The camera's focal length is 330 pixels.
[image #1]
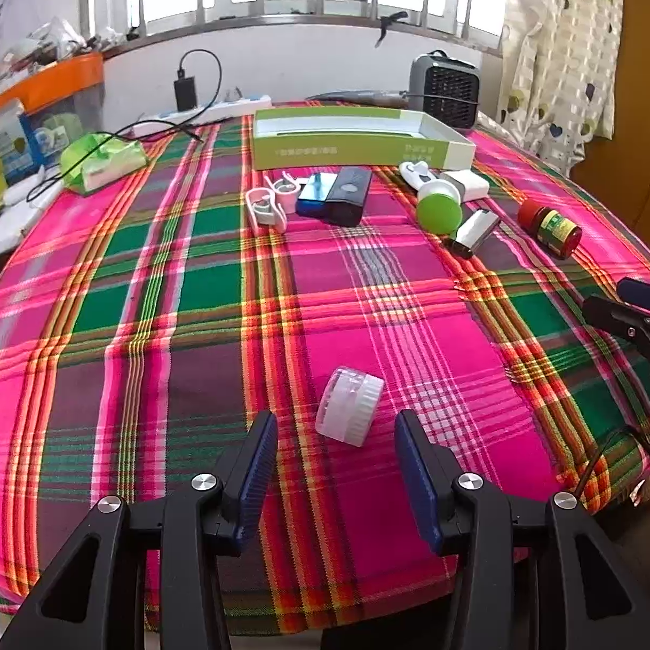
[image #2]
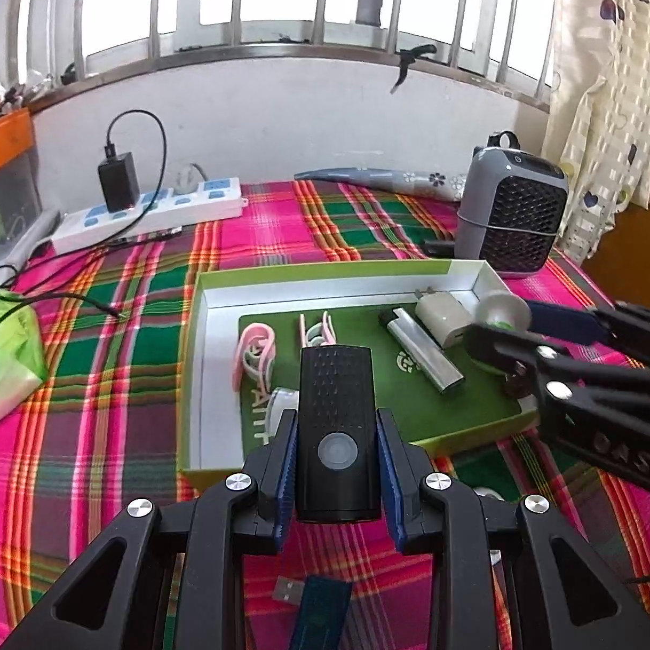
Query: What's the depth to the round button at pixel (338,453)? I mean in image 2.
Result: 10.1 centimeters
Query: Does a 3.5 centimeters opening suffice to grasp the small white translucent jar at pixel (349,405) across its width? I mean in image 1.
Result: yes
